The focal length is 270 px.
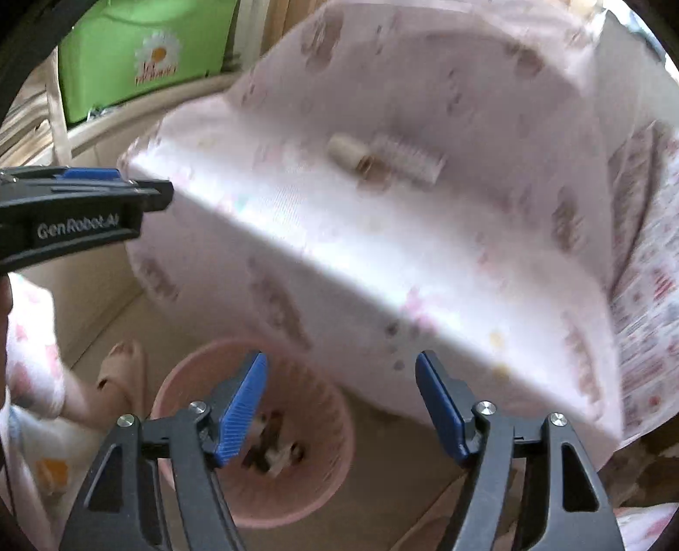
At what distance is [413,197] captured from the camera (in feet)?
0.741

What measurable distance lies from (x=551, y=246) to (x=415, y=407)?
9.67 inches

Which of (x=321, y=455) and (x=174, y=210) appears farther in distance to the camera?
(x=321, y=455)

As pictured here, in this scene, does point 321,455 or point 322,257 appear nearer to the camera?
point 322,257

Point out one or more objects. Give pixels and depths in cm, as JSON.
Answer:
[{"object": "pink wastebasket", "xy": [316, 408], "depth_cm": 36.9}]

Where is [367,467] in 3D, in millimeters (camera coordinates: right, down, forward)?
(53, 366, 411)

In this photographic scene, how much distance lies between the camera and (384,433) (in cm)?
46.0

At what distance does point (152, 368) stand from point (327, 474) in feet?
1.419

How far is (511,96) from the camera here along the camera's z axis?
0.616 ft

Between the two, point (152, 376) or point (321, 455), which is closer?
point (321, 455)

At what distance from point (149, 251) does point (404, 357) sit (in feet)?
1.102

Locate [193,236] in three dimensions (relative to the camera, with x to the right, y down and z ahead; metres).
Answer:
(-0.121, -0.033, 0.196)

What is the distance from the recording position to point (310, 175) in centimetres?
21.6

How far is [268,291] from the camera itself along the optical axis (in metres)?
0.186

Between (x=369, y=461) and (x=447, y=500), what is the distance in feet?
0.623

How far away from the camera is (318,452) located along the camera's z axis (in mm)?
351

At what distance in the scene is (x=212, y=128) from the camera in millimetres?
258

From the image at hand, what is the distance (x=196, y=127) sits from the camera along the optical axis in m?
0.250
